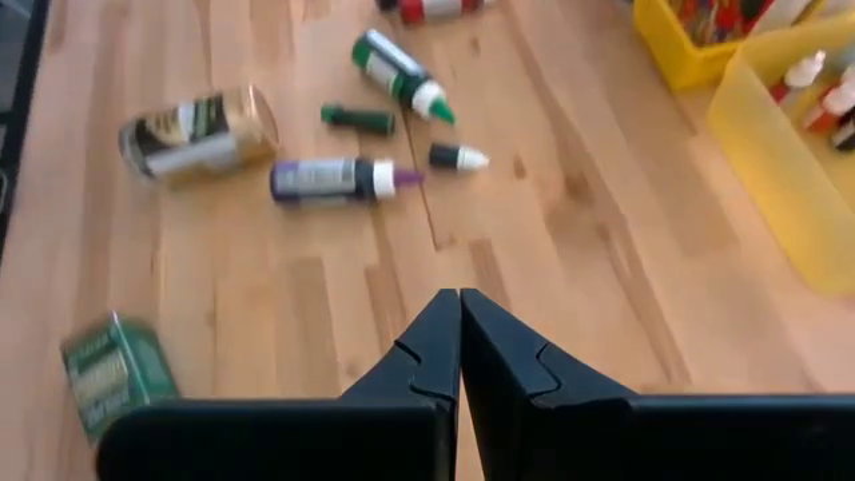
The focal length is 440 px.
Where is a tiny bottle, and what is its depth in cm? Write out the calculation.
Pixel: (381, 59)
Edge pixels: (393, 96), (418, 65)
Size in the image = sqrt((418 - 393)^2 + (96 - 65)^2) = 40 px
Actual size: about 3.3 cm
Depth = focal length * actual size / size in the image = 440 * 3.3 / 40 = 36.3 cm
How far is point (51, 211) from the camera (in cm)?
38.0
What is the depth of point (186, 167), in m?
0.35
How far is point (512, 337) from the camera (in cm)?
7.8
